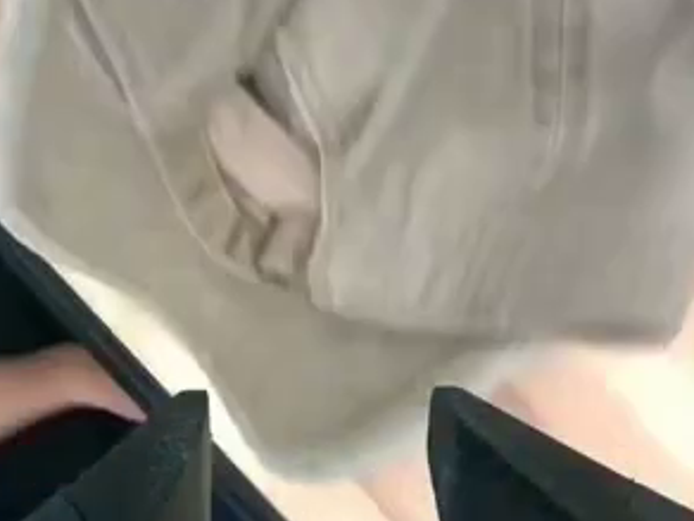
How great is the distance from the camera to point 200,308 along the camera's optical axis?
25.3cm

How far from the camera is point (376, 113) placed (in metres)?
0.221

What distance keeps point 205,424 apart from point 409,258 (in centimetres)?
14.3

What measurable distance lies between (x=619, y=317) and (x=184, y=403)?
5.42 inches

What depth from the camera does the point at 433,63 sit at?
0.212 m

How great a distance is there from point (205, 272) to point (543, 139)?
4.39 inches

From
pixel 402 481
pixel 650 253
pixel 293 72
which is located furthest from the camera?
pixel 402 481

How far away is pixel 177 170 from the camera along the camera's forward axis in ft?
0.781

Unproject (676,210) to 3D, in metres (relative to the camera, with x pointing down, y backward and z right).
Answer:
(-0.012, -0.199, 0.079)

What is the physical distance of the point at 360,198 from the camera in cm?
23.1

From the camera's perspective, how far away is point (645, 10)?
0.189m

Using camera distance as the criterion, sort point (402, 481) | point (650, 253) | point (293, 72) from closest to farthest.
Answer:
1. point (650, 253)
2. point (293, 72)
3. point (402, 481)

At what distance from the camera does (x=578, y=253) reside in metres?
0.207

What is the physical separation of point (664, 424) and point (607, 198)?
0.217 ft

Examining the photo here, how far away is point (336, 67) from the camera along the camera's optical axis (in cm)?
22.2

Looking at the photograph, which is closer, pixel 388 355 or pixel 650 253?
pixel 650 253

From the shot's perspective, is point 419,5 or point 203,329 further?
point 203,329

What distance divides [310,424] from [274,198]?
73 millimetres

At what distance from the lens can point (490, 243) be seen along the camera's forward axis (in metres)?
0.218

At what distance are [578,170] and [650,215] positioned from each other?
0.067ft

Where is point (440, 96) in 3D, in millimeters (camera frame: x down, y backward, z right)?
(-44, -215, 24)

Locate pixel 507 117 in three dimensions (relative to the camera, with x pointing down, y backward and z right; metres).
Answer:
(-0.037, -0.210, 0.041)

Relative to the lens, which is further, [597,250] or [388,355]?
[388,355]
